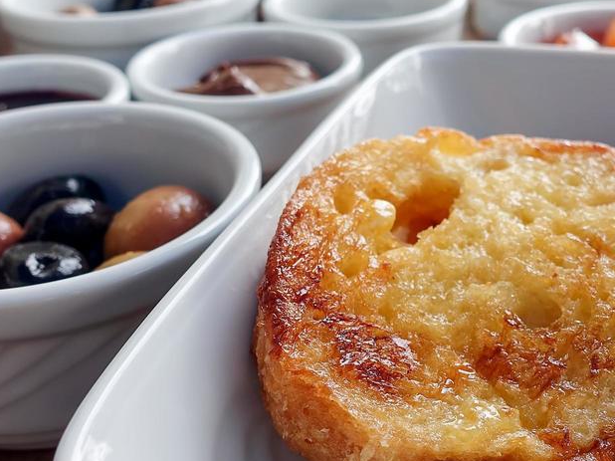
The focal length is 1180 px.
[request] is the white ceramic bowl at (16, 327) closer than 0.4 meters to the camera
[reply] yes
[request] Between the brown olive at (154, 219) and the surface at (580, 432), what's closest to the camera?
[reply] surface at (580, 432)
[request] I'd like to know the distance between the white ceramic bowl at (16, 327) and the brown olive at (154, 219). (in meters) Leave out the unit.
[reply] 0.044
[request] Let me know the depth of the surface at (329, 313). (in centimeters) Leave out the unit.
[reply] 21.8
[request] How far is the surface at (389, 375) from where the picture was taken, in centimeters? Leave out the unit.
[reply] 20.9
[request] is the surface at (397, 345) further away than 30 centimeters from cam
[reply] no
